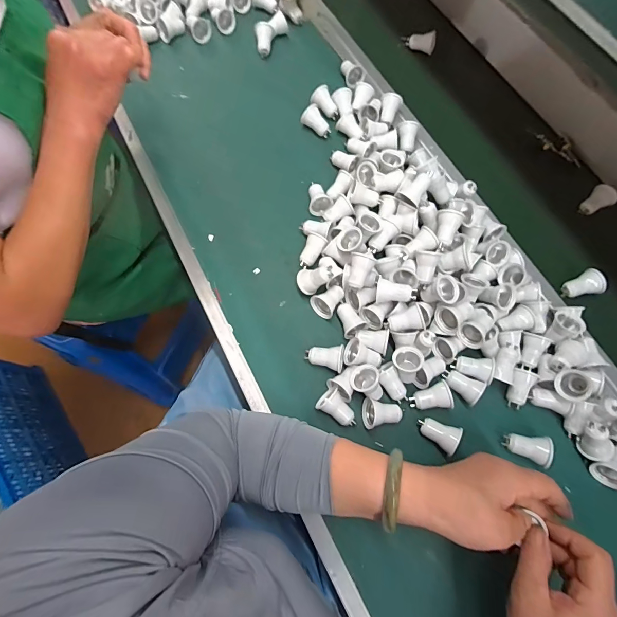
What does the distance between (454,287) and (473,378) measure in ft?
0.364

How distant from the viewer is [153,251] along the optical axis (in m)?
0.552

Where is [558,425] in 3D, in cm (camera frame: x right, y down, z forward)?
(29.4, 13.8, 41.2)

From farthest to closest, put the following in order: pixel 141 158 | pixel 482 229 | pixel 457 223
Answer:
pixel 141 158, pixel 482 229, pixel 457 223

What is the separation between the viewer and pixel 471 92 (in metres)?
0.671

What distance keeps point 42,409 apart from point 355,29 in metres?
1.323

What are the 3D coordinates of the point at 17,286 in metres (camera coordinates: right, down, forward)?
(-0.277, -0.021, 0.332)

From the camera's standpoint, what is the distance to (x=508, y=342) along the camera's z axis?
1.390 ft

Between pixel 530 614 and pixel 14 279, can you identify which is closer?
pixel 530 614

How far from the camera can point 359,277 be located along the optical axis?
1.396 feet

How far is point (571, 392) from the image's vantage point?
397 mm

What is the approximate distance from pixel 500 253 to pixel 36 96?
55.2cm

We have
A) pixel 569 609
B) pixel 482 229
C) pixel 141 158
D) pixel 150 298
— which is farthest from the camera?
pixel 150 298

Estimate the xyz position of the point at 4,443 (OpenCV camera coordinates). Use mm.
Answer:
(-740, 330, 853)

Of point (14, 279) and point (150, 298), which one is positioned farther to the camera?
point (150, 298)

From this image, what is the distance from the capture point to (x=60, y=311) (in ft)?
1.222

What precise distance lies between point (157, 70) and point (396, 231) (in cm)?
49.1

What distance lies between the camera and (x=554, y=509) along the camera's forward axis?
0.317m

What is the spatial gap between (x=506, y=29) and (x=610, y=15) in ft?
1.397

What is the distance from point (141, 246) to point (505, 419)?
0.559 m

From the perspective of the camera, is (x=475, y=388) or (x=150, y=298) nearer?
(x=475, y=388)

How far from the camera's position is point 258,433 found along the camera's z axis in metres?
0.340

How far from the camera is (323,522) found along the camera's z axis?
37.5 centimetres
